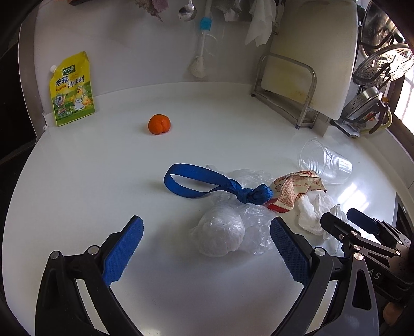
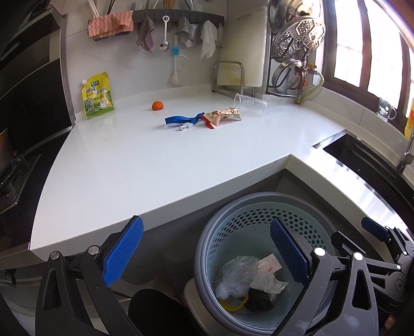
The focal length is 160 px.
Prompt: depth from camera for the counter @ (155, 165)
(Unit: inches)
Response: 9.6 inches

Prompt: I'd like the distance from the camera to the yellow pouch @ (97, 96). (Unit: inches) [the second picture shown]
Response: 18.4 inches

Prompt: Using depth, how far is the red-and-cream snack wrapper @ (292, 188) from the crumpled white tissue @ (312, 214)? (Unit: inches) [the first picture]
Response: 1.7 inches

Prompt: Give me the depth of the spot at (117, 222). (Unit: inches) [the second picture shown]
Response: 6.3 inches

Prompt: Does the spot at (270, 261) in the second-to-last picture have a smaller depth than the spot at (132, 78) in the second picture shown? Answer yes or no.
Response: yes

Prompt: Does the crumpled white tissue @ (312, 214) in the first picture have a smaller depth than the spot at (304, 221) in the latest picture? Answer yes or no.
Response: yes

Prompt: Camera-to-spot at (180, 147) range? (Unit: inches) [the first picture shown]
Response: 9.5 inches

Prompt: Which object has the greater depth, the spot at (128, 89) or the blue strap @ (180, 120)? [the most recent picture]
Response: the spot at (128, 89)

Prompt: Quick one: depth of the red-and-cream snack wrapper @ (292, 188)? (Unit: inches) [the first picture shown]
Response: 6.1 inches

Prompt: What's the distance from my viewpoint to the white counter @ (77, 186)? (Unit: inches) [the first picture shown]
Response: 6.5 inches

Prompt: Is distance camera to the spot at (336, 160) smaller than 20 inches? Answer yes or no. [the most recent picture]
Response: yes

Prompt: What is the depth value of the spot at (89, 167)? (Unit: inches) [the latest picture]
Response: 9.4 inches

